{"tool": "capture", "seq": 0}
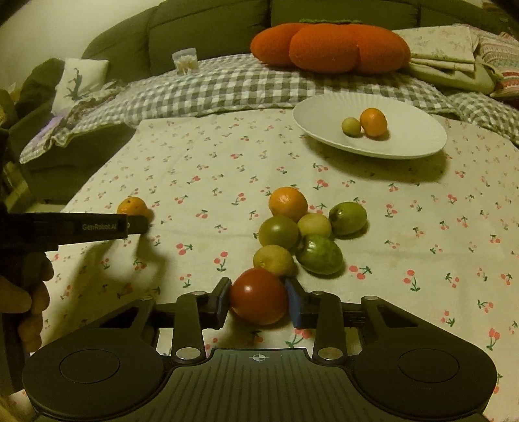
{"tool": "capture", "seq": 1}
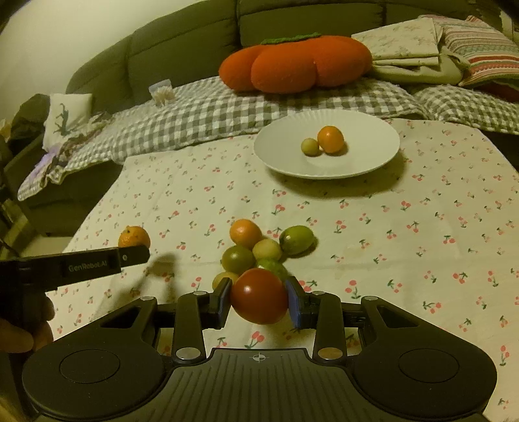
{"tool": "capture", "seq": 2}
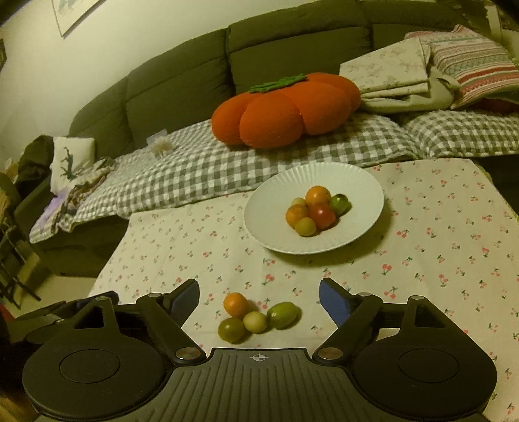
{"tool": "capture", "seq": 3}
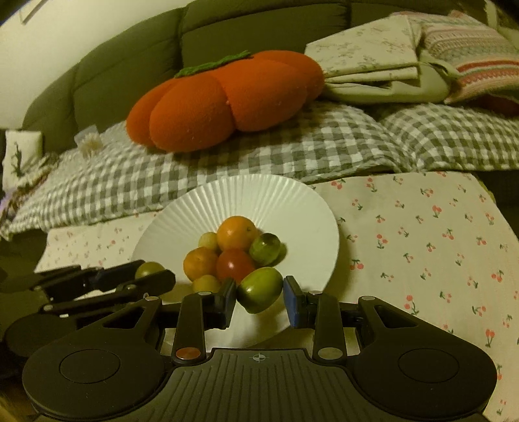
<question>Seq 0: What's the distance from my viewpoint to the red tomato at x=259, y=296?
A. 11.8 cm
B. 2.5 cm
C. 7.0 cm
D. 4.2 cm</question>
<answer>A.</answer>
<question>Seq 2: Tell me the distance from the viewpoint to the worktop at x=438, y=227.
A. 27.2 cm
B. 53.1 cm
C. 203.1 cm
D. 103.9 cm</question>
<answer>A.</answer>
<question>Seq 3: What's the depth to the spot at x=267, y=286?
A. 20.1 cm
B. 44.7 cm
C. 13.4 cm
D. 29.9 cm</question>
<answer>C.</answer>
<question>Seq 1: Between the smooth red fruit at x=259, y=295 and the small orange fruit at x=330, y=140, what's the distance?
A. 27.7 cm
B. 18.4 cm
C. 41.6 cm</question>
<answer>A.</answer>
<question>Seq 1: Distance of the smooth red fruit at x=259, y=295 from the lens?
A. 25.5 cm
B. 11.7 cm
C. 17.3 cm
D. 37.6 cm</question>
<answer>B.</answer>
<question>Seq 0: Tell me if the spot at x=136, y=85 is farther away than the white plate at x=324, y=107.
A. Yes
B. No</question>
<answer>A.</answer>
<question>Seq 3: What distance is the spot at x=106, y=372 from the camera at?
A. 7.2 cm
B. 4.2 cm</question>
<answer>B.</answer>
